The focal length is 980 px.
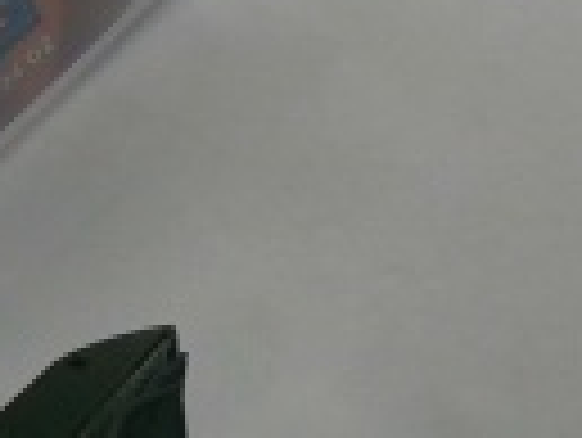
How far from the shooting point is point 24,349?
0.511 ft

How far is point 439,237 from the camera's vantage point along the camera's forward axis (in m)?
0.157

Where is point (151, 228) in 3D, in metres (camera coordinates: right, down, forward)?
(-0.022, 0.002, 0.165)

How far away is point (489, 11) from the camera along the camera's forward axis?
183 millimetres

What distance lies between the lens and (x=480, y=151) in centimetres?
16.5

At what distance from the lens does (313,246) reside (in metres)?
0.159

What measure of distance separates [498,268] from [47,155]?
3.09 inches

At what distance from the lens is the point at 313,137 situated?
0.172m

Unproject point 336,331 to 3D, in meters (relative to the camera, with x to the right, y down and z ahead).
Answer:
(0.007, 0.017, 0.150)

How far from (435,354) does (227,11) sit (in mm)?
80

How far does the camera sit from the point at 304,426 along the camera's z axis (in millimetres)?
142

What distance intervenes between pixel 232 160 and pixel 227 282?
24 millimetres

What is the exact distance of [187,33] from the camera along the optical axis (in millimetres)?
188

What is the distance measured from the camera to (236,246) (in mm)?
161

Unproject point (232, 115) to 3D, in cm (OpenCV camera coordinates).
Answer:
(-0.9, -1.7, 17.7)
